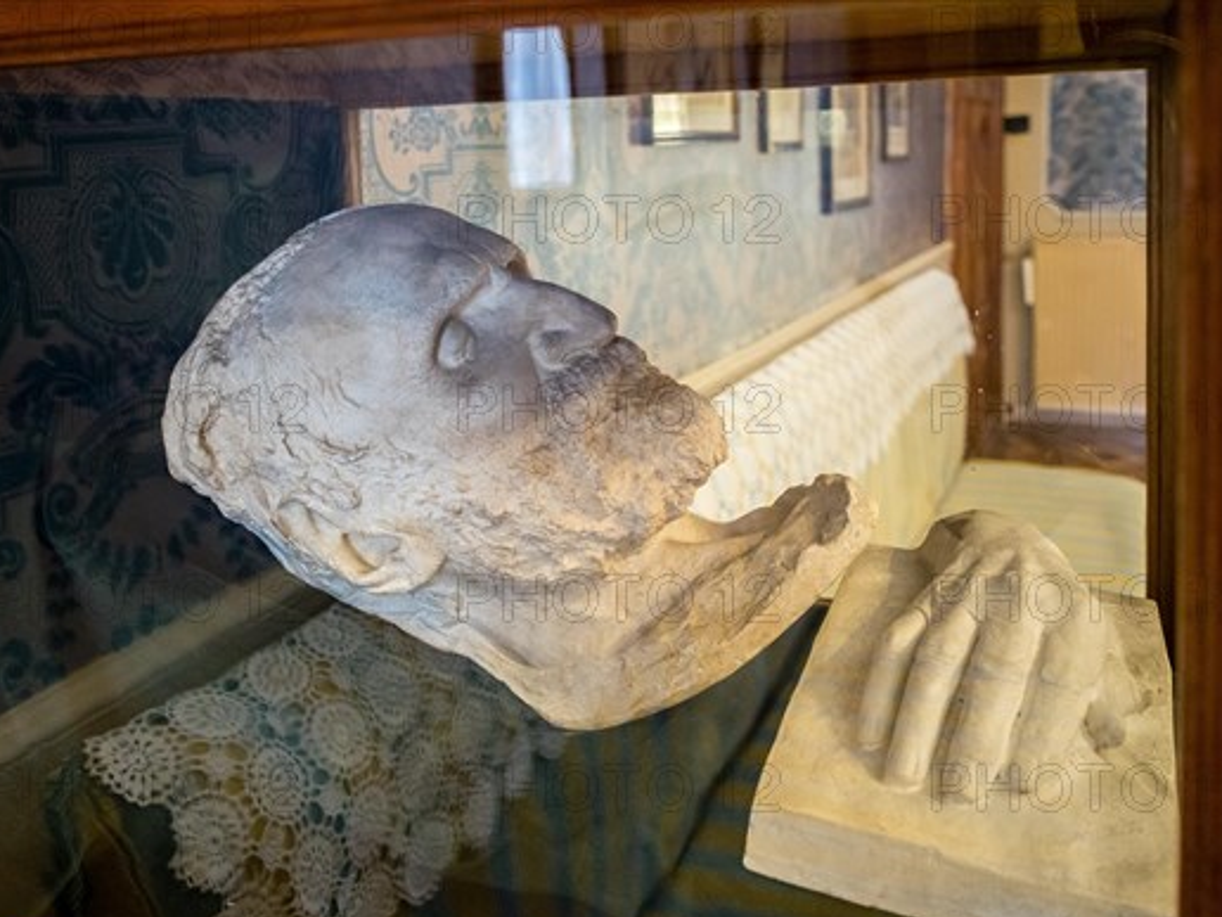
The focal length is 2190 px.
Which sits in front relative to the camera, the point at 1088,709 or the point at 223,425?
point at 1088,709

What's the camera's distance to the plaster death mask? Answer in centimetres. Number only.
107.5

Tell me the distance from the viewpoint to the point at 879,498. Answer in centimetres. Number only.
93.6

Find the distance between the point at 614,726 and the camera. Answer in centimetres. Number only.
103.6

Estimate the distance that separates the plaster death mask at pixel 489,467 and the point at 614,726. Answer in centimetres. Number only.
14.4

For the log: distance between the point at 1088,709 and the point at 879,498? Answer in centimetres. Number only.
12.5

